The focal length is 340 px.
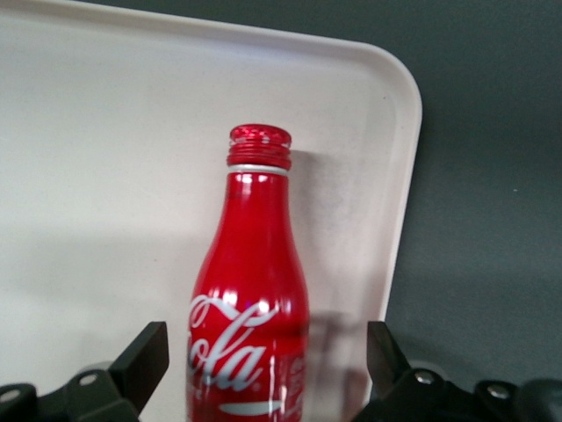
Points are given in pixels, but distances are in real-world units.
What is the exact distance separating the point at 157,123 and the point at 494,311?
213 mm

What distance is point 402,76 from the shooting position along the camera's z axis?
18.0cm

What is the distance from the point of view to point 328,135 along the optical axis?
188 mm

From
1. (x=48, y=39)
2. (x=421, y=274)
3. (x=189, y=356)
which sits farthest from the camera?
(x=48, y=39)

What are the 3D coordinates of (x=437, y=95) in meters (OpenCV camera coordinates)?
(0.084, -0.064, 0.186)

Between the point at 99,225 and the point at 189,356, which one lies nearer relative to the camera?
the point at 189,356

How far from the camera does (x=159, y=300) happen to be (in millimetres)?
189

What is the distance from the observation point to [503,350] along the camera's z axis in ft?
0.576

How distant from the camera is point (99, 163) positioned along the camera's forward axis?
0.197 metres

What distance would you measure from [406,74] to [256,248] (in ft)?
0.402

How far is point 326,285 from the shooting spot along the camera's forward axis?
183mm

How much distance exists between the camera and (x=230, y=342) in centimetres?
13.1

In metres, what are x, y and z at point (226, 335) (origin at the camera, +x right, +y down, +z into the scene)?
(-0.023, 0.048, 0.131)

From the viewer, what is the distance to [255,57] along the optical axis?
19.3cm

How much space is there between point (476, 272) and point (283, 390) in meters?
0.119

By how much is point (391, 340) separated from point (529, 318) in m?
0.107

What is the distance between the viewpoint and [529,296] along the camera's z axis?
176 mm

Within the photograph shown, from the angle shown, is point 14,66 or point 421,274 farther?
point 14,66

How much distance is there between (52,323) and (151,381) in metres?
0.110

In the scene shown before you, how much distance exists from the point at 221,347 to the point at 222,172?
9.6 centimetres

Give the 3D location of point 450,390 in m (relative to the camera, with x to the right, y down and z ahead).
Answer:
(0.047, 0.051, 0.094)

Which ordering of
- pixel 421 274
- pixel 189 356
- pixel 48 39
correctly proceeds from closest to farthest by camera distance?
pixel 189 356 < pixel 421 274 < pixel 48 39

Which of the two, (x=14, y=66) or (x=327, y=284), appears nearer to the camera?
(x=327, y=284)
